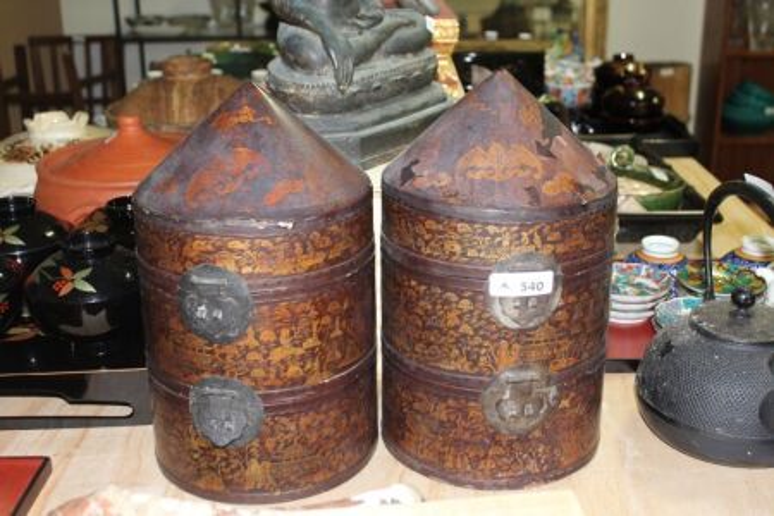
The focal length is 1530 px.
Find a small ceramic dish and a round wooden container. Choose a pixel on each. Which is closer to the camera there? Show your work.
Small ceramic dish: pixel (721, 279), depth: about 201.5 cm
Round wooden container: pixel (496, 293), depth: about 154.7 cm
Compare the depths: 154.7 < 201.5
Closer to the camera: round wooden container
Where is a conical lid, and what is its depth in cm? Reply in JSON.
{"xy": [251, 169], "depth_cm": 153.8}
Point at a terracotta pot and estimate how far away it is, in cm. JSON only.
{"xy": [98, 171], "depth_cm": 193.3}
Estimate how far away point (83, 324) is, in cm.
173.1
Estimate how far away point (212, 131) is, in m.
1.56
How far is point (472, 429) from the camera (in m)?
1.60
